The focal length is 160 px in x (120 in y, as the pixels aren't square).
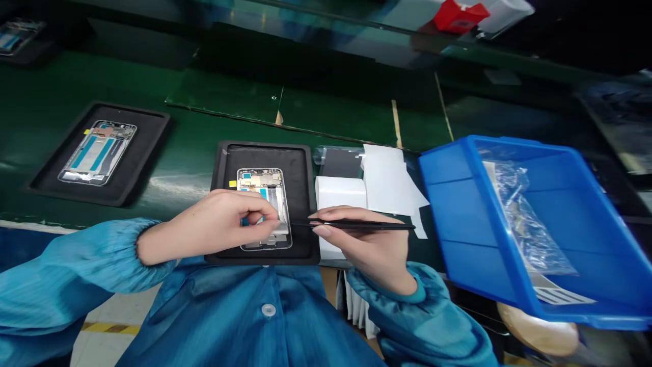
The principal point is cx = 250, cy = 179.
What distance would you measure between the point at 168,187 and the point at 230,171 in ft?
0.416

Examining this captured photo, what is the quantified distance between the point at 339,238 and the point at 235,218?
111 mm

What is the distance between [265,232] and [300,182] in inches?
5.63

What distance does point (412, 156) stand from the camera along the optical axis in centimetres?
37.8

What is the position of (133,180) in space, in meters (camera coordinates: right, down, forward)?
(-0.200, 0.002, 0.275)

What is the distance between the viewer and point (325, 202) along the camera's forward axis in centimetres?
31.2

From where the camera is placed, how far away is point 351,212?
17.0 centimetres

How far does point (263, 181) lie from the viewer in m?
0.262

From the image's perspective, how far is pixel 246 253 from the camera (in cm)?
22.6

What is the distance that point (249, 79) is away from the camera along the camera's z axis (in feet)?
1.326

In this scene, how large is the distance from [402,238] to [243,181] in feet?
0.675

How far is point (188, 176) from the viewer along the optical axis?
312 millimetres

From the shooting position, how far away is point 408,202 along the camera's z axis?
34.2 cm

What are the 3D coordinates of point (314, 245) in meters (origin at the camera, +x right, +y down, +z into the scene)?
(0.093, 0.125, 0.233)

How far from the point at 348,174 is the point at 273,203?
195 mm

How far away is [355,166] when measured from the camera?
33.4 cm

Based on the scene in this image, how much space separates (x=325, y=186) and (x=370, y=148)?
0.578ft

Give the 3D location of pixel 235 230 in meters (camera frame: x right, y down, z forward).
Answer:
(-0.014, 0.062, 0.149)
